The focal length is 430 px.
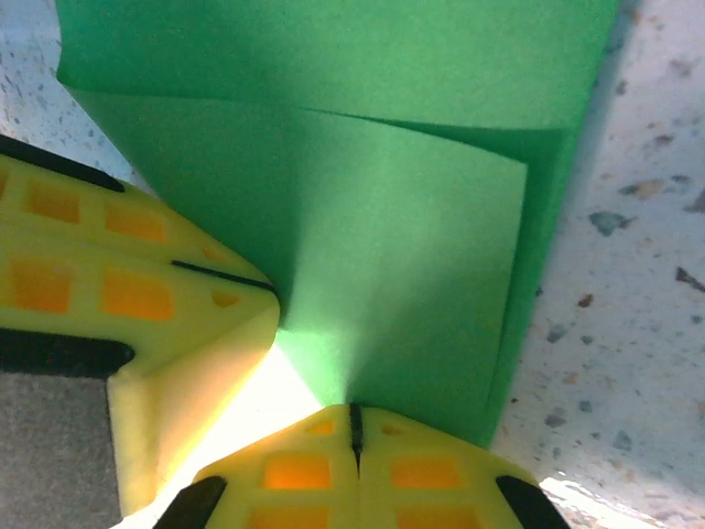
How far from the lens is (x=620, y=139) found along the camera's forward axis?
0.167 feet

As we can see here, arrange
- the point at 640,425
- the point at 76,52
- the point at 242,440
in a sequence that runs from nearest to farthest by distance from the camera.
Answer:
the point at 640,425
the point at 76,52
the point at 242,440

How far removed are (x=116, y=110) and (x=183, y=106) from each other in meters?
0.019

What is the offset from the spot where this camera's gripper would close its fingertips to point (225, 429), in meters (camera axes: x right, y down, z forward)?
(-0.038, 0.011, 0.030)

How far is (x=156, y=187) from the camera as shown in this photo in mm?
89

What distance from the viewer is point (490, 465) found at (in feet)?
0.212

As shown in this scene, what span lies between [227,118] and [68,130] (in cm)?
5.2

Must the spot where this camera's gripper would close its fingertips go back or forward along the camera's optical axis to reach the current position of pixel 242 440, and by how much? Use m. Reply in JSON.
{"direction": "forward", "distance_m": 0.027}

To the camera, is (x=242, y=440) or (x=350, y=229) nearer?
(x=350, y=229)

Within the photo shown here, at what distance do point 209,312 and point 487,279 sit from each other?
4.3 centimetres

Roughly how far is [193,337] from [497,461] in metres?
0.049

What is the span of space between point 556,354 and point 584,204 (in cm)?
2.4

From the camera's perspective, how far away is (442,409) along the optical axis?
0.259ft

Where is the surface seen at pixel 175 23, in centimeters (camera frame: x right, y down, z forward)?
(-3.0, -4.1, 7.1)

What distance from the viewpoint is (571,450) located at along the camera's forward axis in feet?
0.236

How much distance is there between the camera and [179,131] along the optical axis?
8.0cm

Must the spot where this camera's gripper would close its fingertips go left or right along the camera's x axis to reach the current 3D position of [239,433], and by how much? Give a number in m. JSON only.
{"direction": "left", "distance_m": 0.033}

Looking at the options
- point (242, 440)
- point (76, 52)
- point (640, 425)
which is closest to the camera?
point (640, 425)

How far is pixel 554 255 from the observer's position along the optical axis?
6.0cm

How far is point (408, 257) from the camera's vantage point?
6.9 centimetres

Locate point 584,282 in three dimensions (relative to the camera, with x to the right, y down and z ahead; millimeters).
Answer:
(32, 2, 60)

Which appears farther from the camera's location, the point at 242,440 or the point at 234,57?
the point at 242,440

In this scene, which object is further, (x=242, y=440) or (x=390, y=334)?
(x=242, y=440)

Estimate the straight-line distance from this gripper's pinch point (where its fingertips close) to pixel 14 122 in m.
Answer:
0.114

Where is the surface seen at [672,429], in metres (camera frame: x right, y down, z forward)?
(0.046, 0.023, 0.062)

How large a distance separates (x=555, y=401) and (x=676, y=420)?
16 mm

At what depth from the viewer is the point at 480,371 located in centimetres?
7.2
